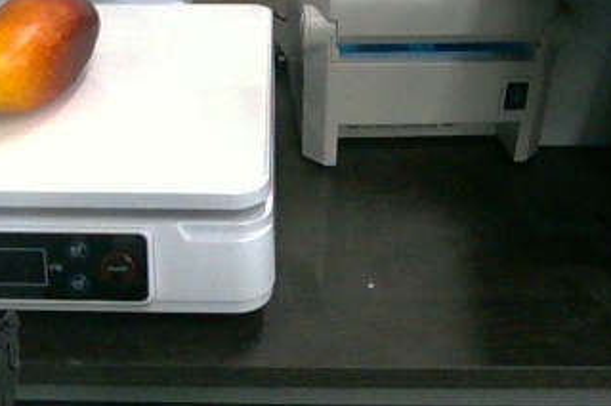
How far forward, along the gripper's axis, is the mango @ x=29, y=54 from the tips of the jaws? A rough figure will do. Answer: 32 centimeters
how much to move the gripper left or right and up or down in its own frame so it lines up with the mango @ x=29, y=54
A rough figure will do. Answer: left 14 centimeters, down 9 centimeters
